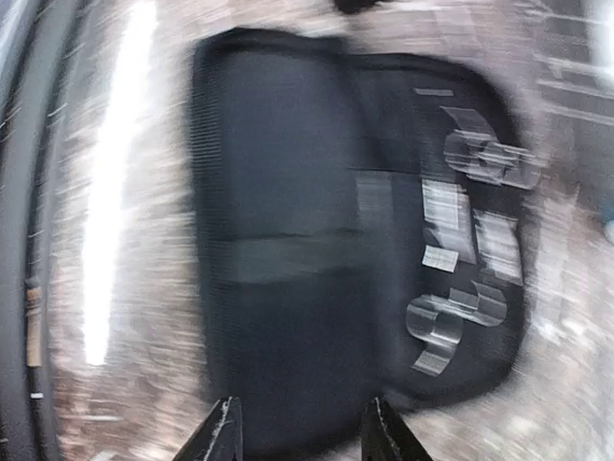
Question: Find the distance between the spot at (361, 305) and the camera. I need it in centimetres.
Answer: 18.6

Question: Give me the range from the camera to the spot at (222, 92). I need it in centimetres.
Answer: 17.6

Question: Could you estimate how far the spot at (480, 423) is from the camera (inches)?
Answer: 8.7

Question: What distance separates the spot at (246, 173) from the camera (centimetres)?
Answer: 17.6

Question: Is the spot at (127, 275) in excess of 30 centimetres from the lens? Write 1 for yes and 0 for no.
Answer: 0

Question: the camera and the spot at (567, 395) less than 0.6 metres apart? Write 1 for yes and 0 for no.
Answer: 1

